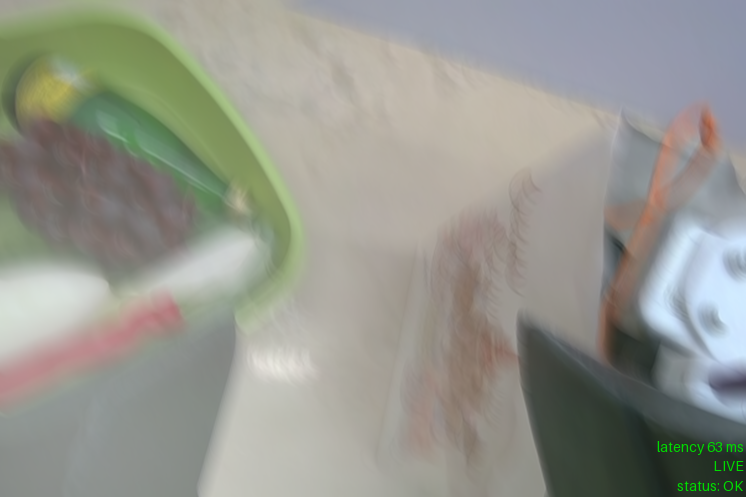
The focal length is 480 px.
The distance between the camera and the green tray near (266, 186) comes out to 38.8 cm.
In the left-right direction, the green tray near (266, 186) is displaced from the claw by 10.1 cm to the left.
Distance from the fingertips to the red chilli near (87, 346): 25.4 cm.
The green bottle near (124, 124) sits 32.3 cm from the gripper's fingertips.
